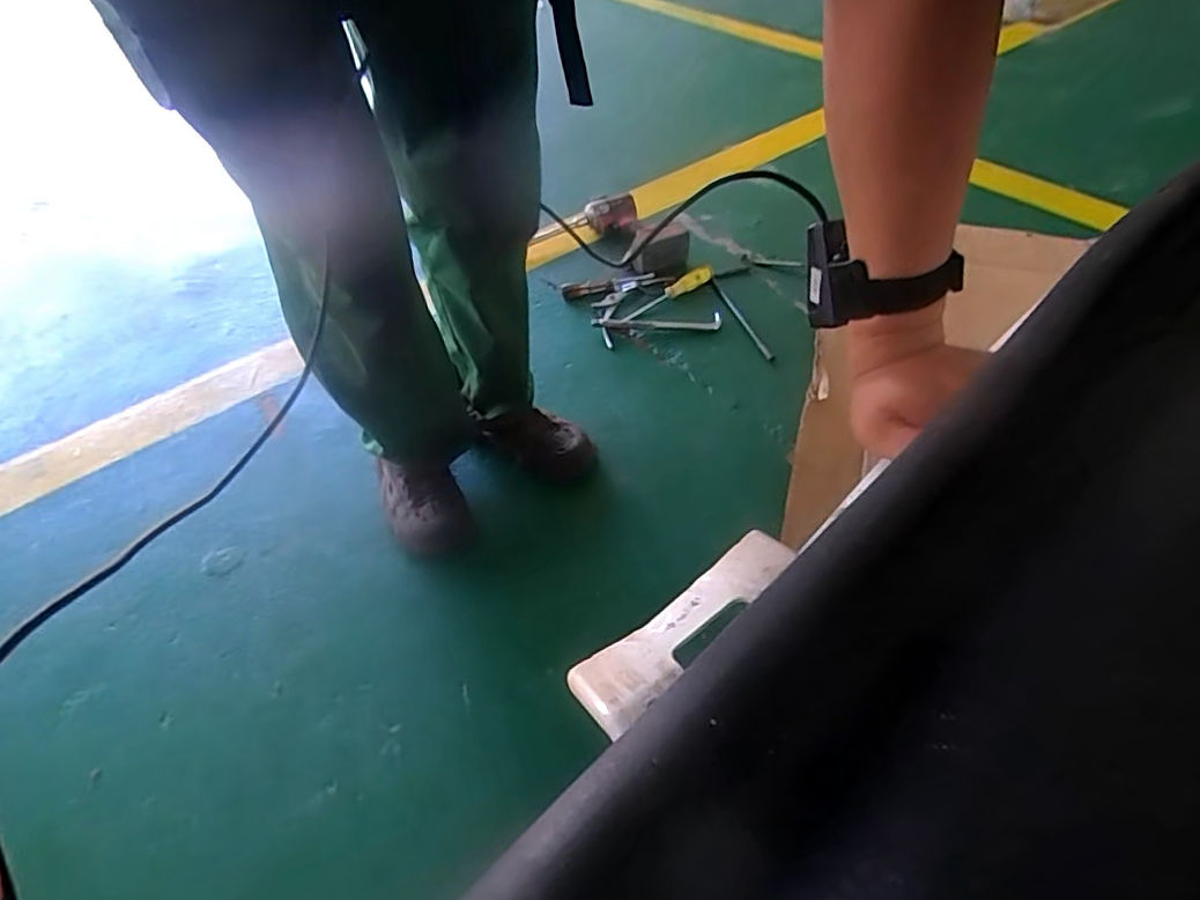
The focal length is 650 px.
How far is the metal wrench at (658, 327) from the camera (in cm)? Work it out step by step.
Edge pixels: (593, 326), (722, 319)
Real size parallel to the image plane ≈ 24.7 cm
Size in the image = √((722 - 593)² + (326 - 319)²) = 129 px
Distance from the camera = focal length × real size / size in the image = 650 × 24.7 / 129 = 124.5 cm
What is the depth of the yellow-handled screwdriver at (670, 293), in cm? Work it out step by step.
Edge pixels: (624, 320), (713, 268)
Real size parallel to the image plane ≈ 20.5 cm
Size in the image = √((713 - 624)² + (320 - 268)²) = 103 px
Distance from the camera = focal length × real size / size in the image = 650 × 20.5 / 103 = 129.4 cm
